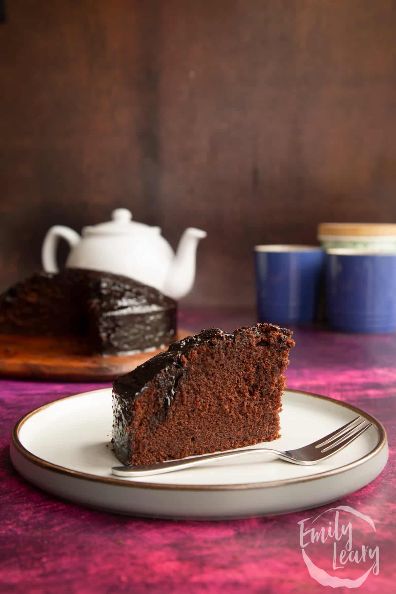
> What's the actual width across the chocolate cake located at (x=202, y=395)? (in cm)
7.6 cm
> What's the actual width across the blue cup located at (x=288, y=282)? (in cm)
8.6 cm
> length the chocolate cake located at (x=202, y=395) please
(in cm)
13.0 cm
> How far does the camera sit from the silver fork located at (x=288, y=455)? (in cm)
55.6 cm
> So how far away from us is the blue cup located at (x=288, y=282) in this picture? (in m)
0.991 m
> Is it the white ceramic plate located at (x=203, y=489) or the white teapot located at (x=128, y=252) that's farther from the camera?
the white teapot
